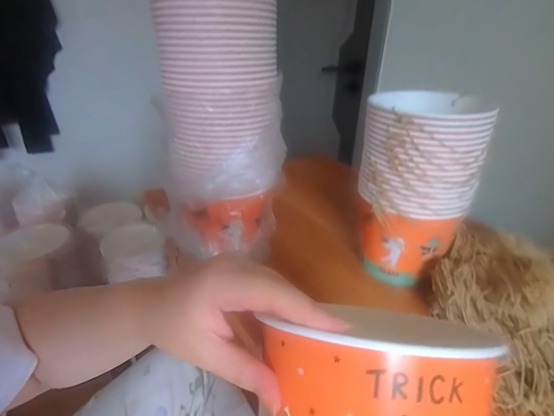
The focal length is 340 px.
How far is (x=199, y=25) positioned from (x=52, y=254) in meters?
0.74

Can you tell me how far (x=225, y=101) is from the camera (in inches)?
17.03

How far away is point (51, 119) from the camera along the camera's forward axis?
1.62 m

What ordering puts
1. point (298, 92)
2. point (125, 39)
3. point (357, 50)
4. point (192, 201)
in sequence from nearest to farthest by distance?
point (192, 201)
point (357, 50)
point (298, 92)
point (125, 39)

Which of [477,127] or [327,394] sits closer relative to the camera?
[327,394]

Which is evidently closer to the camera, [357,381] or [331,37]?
[357,381]

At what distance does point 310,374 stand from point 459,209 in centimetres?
36.7

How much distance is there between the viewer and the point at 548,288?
387 millimetres

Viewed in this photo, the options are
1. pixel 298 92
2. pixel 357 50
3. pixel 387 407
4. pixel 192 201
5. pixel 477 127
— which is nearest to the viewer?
pixel 387 407

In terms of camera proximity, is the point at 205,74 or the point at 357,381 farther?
the point at 205,74

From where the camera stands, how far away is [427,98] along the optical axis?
0.51 metres

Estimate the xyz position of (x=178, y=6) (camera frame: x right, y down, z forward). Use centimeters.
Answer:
(-11.4, -23.4, 39.6)

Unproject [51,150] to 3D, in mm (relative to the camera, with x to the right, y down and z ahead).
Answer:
(-1067, -272, 1610)

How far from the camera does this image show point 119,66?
167.6 cm

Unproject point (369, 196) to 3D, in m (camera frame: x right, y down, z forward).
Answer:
(0.136, -0.017, 0.499)

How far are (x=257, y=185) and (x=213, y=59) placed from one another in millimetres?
177

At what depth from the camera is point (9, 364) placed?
0.30 meters

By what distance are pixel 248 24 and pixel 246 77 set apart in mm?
61

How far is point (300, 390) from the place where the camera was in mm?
188

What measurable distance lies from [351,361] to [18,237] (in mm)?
1033

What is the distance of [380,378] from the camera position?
0.555ft

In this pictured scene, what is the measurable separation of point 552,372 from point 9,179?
1849 mm

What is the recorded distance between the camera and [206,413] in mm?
495
